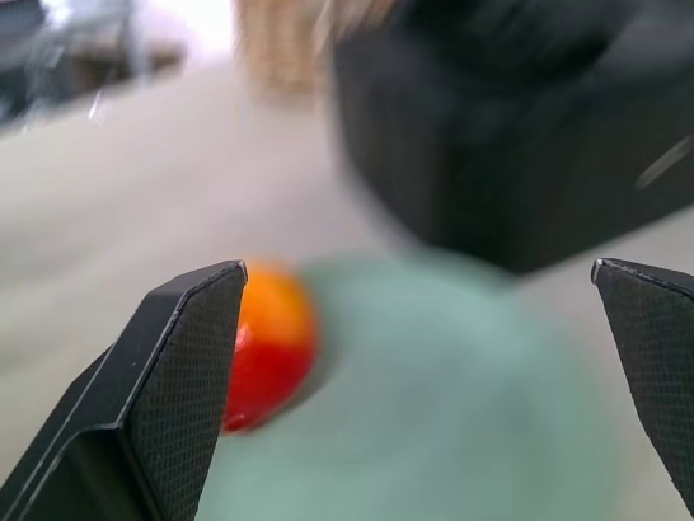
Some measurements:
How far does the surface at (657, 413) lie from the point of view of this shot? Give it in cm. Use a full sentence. Along the camera's viewing axis, the surface at (657, 413) is 8.4 cm out.
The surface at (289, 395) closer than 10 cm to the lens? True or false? False.
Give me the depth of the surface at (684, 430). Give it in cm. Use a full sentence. The distance from the camera to the surface at (684, 430) is 7.7 cm.
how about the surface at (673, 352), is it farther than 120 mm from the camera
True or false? False.
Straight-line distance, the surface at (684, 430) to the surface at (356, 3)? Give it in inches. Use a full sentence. The direct distance between the surface at (684, 430) and the surface at (356, 3) works out to 20.0 in.
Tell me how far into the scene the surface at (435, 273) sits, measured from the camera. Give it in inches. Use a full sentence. The surface at (435, 273) has a depth from the camera of 11.8 in.
